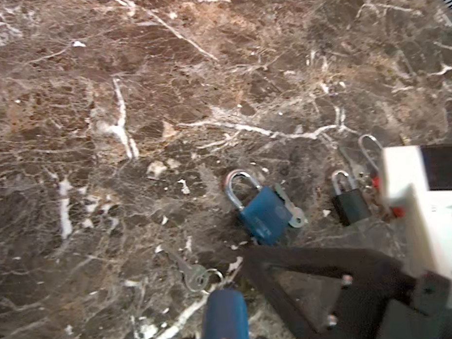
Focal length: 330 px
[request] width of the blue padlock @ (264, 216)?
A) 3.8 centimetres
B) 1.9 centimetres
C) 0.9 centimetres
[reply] A) 3.8 centimetres
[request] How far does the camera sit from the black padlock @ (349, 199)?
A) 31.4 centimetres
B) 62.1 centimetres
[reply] A) 31.4 centimetres
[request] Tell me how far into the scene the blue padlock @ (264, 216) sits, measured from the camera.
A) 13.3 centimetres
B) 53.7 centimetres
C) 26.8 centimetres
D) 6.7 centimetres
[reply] C) 26.8 centimetres
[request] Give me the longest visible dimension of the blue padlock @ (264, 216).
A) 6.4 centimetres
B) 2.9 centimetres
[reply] A) 6.4 centimetres
